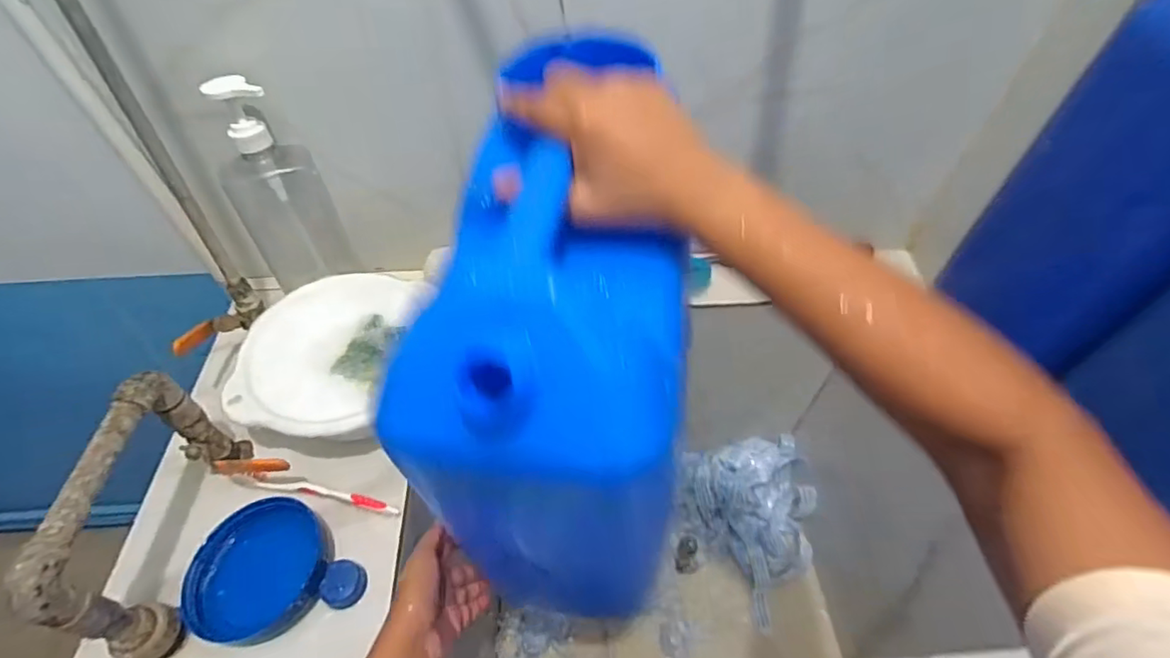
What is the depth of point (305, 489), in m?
0.557
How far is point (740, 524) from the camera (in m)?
0.884
